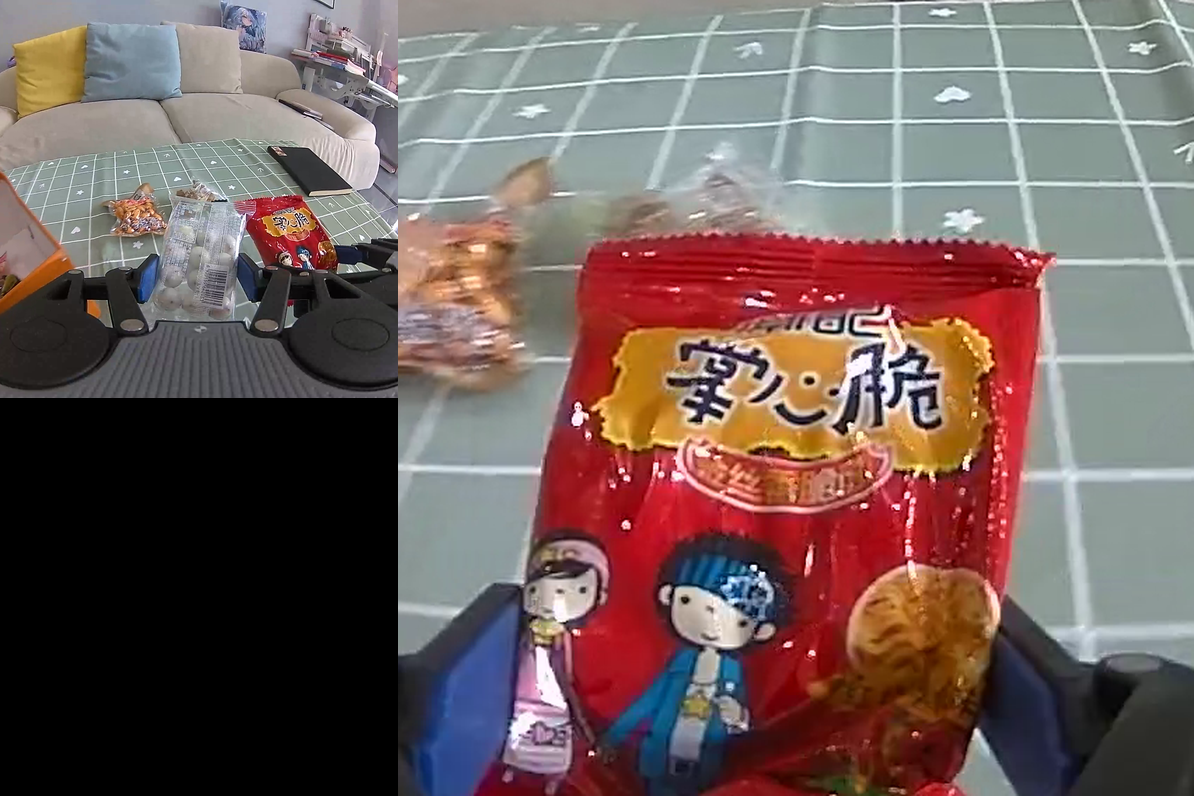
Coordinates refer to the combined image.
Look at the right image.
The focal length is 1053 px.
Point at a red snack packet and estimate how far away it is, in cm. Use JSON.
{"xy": [781, 526], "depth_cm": 13.6}
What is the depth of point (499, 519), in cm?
28.2
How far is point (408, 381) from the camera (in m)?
0.33
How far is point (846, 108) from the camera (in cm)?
43.6
